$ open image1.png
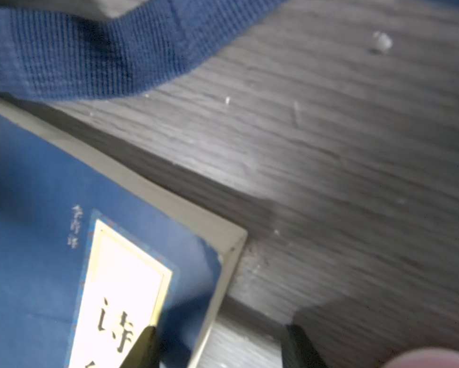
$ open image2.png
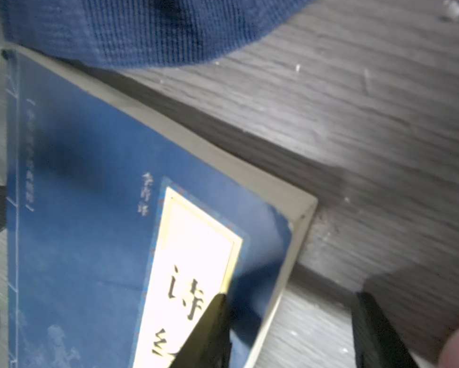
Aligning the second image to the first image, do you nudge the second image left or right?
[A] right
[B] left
B
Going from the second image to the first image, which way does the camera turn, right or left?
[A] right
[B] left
A
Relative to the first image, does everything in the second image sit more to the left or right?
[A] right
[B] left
A
